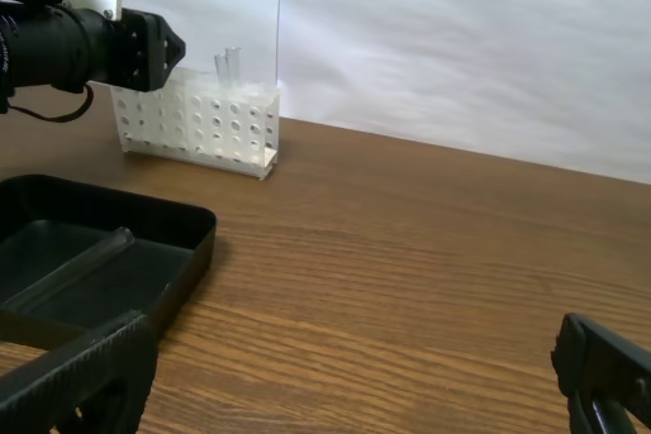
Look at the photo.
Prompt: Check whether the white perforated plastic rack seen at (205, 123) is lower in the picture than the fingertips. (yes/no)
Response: no

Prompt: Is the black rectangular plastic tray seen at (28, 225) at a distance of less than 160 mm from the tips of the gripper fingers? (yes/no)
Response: no

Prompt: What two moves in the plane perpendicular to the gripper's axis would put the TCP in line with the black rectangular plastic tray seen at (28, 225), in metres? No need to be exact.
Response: 0.29 m to the left, then 0.11 m down

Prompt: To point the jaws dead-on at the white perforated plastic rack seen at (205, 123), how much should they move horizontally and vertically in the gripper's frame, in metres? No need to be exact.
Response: 0.17 m to the left, then 0.06 m down

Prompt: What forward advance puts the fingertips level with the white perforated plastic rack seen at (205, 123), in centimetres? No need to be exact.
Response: 38 cm

